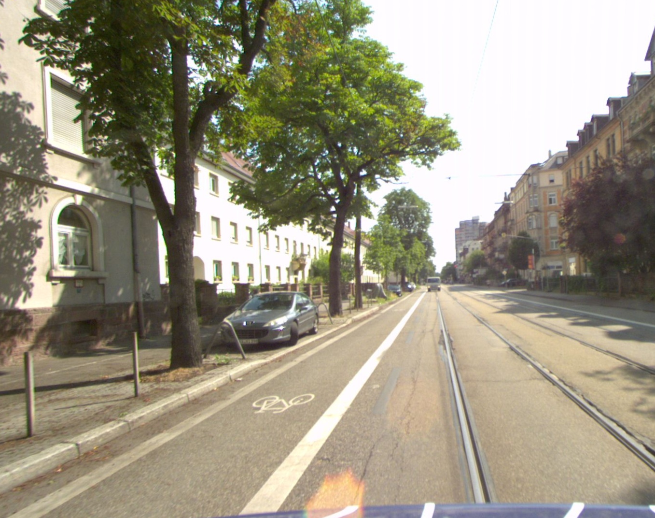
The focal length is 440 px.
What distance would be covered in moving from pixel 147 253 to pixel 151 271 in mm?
577

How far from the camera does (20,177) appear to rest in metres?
11.2

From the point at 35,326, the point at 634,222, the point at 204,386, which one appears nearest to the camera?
the point at 204,386

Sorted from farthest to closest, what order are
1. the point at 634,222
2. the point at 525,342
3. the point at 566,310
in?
the point at 634,222 → the point at 566,310 → the point at 525,342

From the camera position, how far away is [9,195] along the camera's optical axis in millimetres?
11075

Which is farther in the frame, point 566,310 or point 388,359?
point 566,310

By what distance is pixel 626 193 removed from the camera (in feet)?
72.9

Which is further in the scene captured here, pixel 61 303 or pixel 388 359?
pixel 61 303

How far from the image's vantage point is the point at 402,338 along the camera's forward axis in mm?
12946

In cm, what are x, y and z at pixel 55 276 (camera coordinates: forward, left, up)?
(1191, 595, -46)

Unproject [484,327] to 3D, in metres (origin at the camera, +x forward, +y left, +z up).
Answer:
(14.12, -5.43, -2.32)

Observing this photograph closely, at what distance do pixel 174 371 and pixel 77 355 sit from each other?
16.0ft

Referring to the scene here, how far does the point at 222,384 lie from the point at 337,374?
1.99 metres

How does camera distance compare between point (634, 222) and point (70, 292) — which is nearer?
point (70, 292)

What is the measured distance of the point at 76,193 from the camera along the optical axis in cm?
1266

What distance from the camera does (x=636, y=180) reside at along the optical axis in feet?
68.5

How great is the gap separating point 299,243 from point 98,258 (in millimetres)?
37180

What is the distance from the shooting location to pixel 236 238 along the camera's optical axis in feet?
118

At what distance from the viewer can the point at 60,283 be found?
476 inches

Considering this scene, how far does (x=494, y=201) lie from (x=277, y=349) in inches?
1221

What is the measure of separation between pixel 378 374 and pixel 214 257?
25.4 m

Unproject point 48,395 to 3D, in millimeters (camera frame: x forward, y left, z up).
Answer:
(8223, 4270, -2236)

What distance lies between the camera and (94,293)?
13.1m
